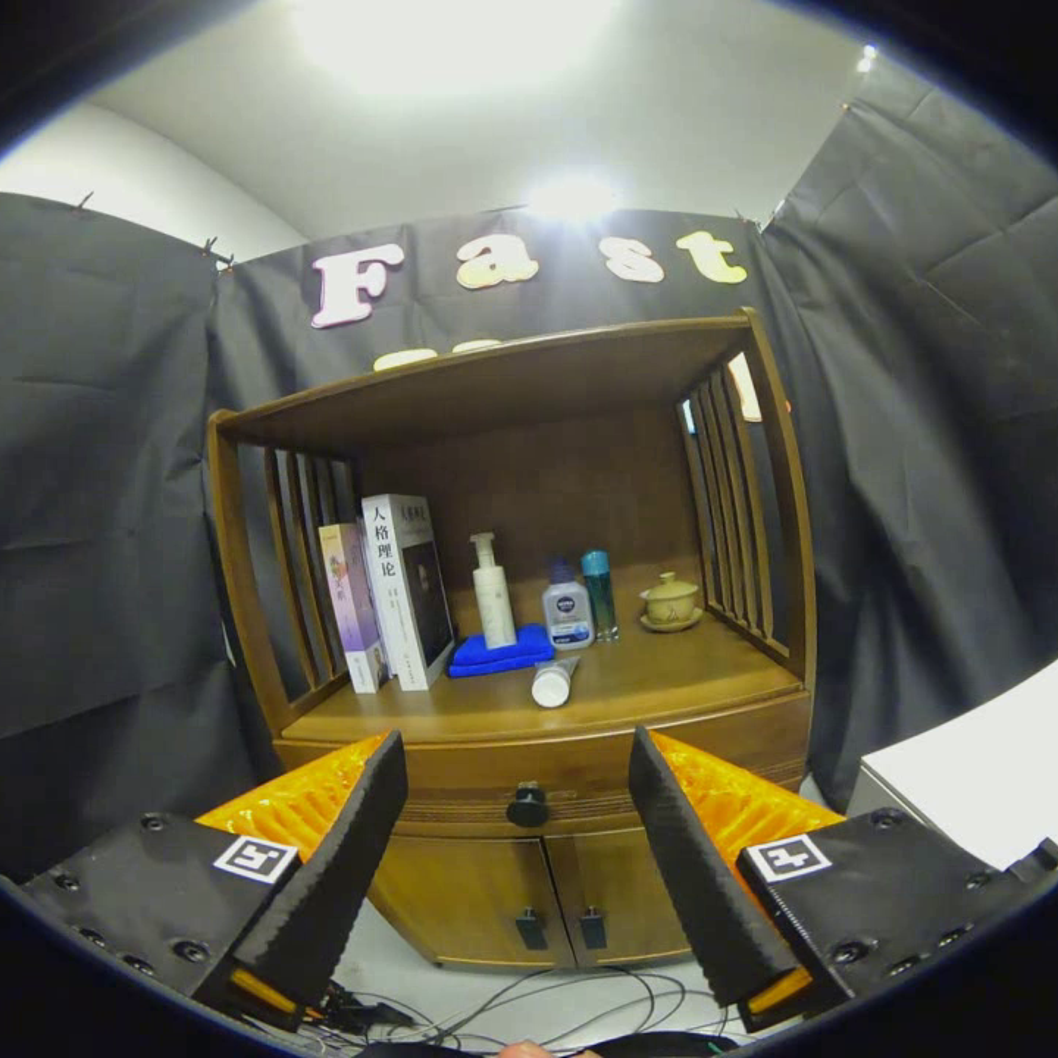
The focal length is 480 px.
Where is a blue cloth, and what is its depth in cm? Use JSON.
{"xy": [473, 663], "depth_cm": 59.3}
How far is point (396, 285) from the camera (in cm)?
99.0
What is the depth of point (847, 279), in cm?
83.7
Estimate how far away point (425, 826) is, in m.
0.41
